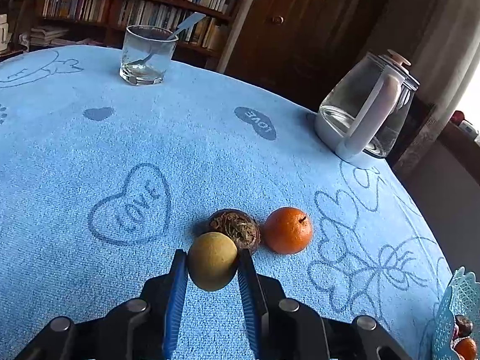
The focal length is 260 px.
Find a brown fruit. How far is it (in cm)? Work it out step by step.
Pixel: (236, 229)
Opposite edges: (212, 214), (259, 240)
Apparent size = √((259 - 212)² + (240 - 214)²) = 54 px
Actual size ≈ 3.9 cm
Distance from the camera = focal length × actual size / apparent size = 260 × 3.9 / 54 = 18.8 cm
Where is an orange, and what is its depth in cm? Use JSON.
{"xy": [288, 231], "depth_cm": 18.6}
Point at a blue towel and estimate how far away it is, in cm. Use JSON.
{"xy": [27, 187], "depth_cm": 15.6}
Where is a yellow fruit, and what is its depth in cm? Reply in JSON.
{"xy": [213, 261], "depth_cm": 11.1}
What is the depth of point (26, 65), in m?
0.267
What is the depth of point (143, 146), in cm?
23.2
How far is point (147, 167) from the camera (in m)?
0.216
